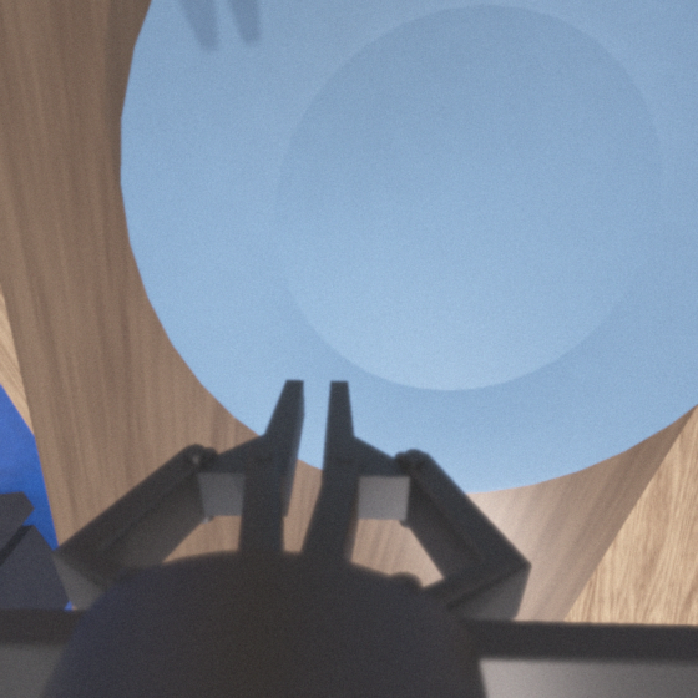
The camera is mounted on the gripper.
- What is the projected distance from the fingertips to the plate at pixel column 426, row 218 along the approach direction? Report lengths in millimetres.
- 74 millimetres
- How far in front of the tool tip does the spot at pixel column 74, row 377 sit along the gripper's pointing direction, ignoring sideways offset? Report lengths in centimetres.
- 8.5 centimetres
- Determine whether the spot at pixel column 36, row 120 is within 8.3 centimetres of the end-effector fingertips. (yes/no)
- no
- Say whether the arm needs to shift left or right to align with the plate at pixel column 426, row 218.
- right
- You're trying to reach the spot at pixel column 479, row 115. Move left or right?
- right
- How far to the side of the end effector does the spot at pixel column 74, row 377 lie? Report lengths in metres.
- left by 0.129 metres
